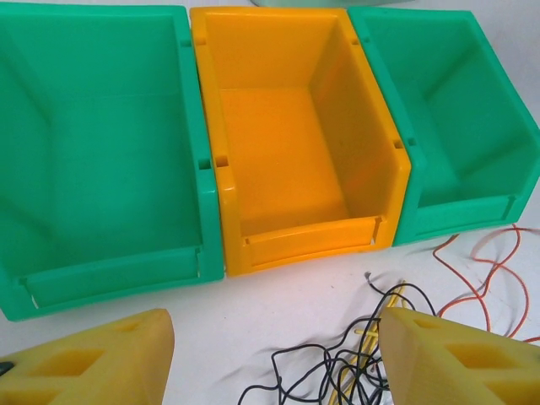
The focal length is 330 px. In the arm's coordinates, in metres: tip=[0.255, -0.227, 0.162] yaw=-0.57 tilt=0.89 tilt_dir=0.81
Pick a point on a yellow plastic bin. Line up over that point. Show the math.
Yellow plastic bin: at (312, 162)
Going straight down, the gripper lands at: (229, 339)
Gap right in the image ~ 0.065 m
Gap up in the image ~ 0.140 m
Image right, in the arm's axes = (cos(yaw), sin(yaw)) = (cos(-0.57), sin(-0.57)) = (0.842, -0.540)
Image up, in the arm's axes = (-sin(yaw), cos(yaw)) = (0.540, 0.842)
Move = gap right * image right + gap up * image up = 0.065 * (0.842, -0.540) + 0.140 * (0.540, 0.842) = (0.130, 0.083) m
Target = tip + move = (0.255, -0.227) + (0.130, 0.083) = (0.385, -0.144) m
Length of the move = sqrt(0.130**2 + 0.083**2) = 0.154 m
Lined up to begin with (within 0.02 m)? 0.154 >= 0.02, so no
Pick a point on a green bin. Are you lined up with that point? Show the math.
Green bin: at (110, 213)
Going straight down, the gripper lands at: (229, 339)
Gap right in the image ~ -0.089 m
Gap up in the image ~ 0.084 m
Image right, in the arm's axes = (cos(yaw), sin(yaw)) = (cos(-0.57), sin(-0.57)) = (0.842, -0.540)
Image up, in the arm's axes = (-sin(yaw), cos(yaw)) = (0.540, 0.842)
Move = gap right * image right + gap up * image up = -0.089 * (0.842, -0.540) + 0.084 * (0.540, 0.842) = (-0.030, 0.119) m
Target = tip + move = (0.255, -0.227) + (-0.030, 0.119) = (0.225, -0.108) m
Length of the move = sqrt((-0.030)**2 + 0.119**2) = 0.123 m
Lined up (within 0.02 m)? 0.123 >= 0.02, so no
